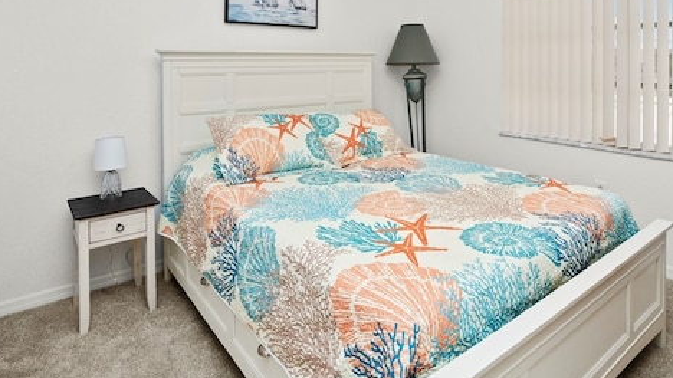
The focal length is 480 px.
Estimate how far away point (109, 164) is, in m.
2.562
